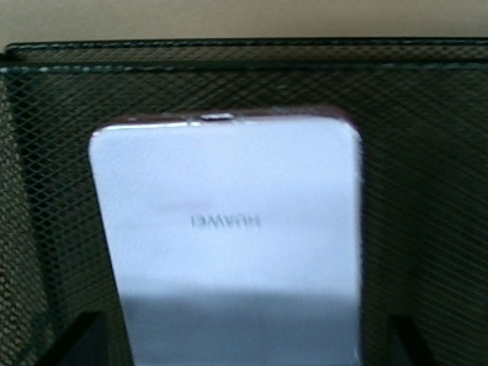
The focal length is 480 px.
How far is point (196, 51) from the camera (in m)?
0.203
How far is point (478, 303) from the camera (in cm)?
23.8
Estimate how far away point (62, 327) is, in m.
0.244
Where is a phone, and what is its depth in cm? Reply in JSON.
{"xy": [232, 218], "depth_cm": 12.9}
